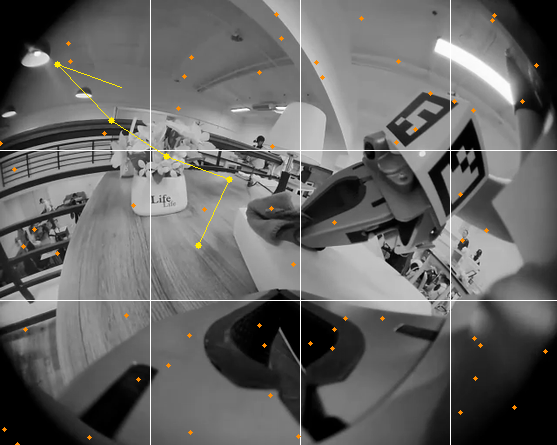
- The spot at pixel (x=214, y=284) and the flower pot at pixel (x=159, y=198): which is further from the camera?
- the flower pot at pixel (x=159, y=198)
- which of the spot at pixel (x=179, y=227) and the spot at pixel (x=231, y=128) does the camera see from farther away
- the spot at pixel (x=231, y=128)
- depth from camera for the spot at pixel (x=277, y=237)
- 13.6 cm
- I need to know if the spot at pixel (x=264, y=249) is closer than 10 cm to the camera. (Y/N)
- N
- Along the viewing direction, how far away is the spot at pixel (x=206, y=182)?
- 52.4 cm
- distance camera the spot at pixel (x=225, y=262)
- 18.7 cm
